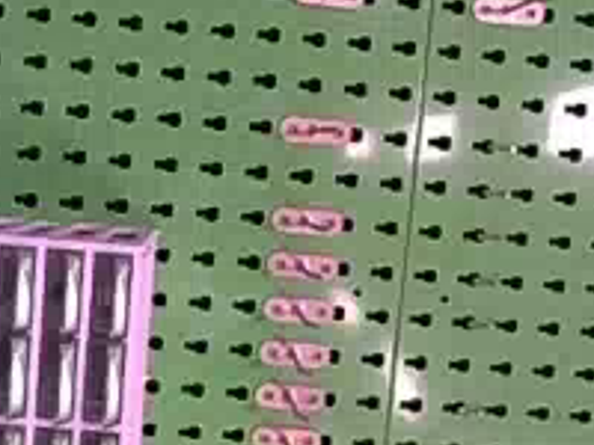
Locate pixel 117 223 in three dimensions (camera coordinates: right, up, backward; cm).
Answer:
(-19.8, -0.2, -68.6)

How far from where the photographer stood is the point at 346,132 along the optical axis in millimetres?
712

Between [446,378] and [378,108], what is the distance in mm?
316

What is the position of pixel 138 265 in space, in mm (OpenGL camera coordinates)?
(-140, -38, -552)

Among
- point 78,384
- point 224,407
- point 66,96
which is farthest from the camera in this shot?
point 224,407

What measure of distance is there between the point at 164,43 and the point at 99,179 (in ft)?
0.540

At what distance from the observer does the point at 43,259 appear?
53.6cm

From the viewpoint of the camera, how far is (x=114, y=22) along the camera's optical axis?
2.188ft

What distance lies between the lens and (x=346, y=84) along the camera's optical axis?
2.321 ft

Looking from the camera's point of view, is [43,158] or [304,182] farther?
[304,182]

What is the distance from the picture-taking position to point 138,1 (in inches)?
26.33

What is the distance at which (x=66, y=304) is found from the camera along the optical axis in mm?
539

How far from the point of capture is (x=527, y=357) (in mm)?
768

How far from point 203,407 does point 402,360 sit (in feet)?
0.759

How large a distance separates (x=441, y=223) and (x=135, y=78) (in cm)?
37.4

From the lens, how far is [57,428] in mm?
550

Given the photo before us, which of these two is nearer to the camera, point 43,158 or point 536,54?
point 43,158

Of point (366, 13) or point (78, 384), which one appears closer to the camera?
point (78, 384)

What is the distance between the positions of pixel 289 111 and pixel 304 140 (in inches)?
1.43

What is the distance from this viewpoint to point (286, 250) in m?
0.717

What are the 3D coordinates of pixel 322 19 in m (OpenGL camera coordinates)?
(0.026, 0.221, -0.698)

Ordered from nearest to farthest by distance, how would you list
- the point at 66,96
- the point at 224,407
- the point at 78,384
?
the point at 78,384 < the point at 66,96 < the point at 224,407

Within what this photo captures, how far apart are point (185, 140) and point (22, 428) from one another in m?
0.331
